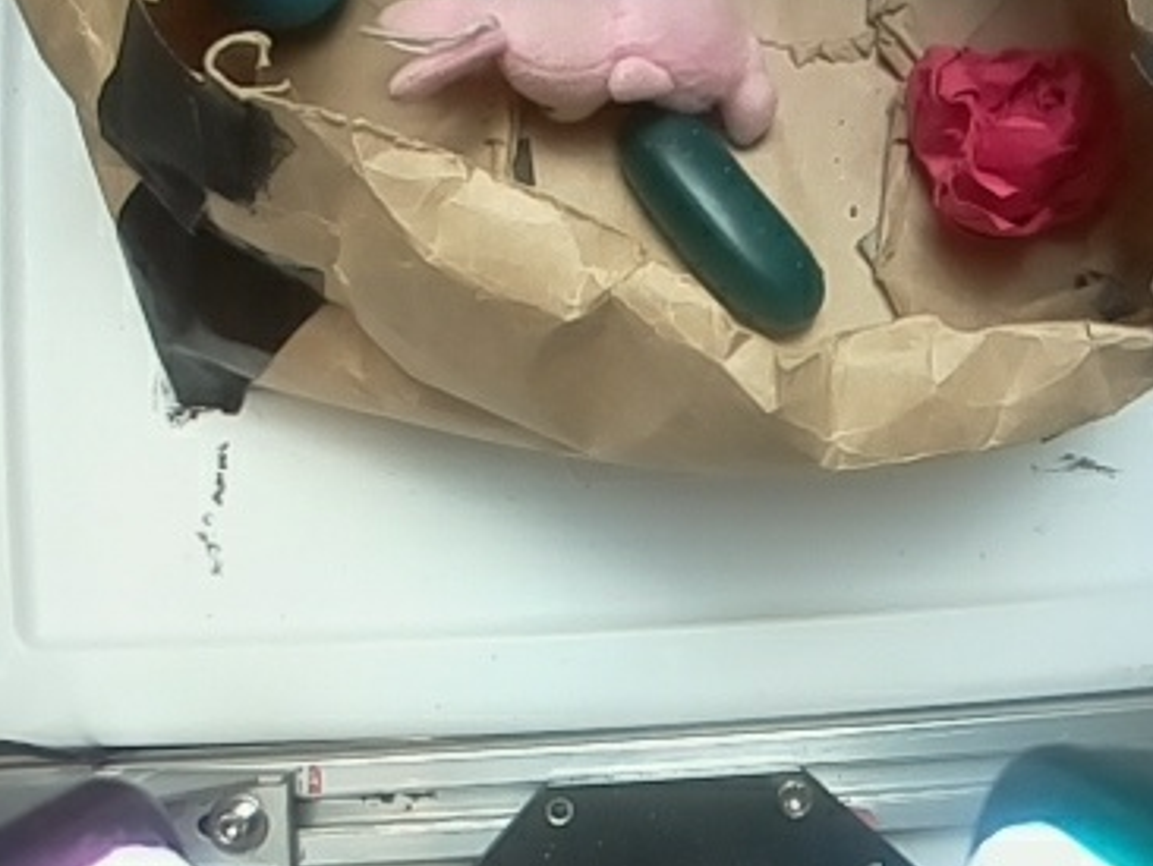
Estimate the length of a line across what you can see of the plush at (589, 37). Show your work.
Actual size ≈ 10.1 cm
Opposite edges: (382, 11), (763, 60)
Size in pixels = √((763 − 382)² + (60 − 11)²) = 384 px
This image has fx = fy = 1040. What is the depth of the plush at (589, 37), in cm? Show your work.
Distance from the camera = focal length × actual size / size in pixels = 1040 × 10.1 / 384 = 27.4 cm
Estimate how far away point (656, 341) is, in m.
0.17
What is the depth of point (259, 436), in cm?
29.0
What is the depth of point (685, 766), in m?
0.28
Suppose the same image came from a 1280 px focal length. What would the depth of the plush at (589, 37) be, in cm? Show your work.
Distance from the camera = focal length × actual size / size in pixels = 1280 × 10.1 / 384 = 33.7 cm
